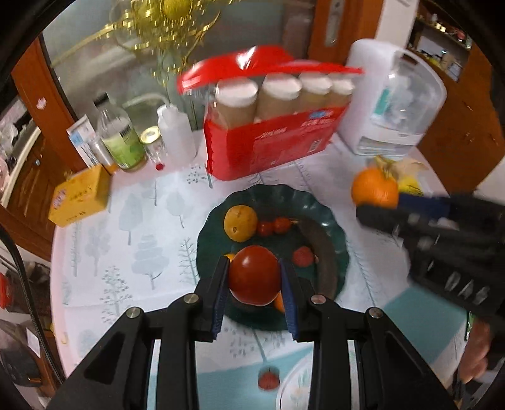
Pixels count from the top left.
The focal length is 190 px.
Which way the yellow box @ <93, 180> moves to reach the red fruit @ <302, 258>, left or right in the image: right.
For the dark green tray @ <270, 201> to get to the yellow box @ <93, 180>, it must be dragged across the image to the left.
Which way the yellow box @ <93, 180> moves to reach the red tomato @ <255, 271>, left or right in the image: right.
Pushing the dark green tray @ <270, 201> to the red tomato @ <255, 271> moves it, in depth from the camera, closer
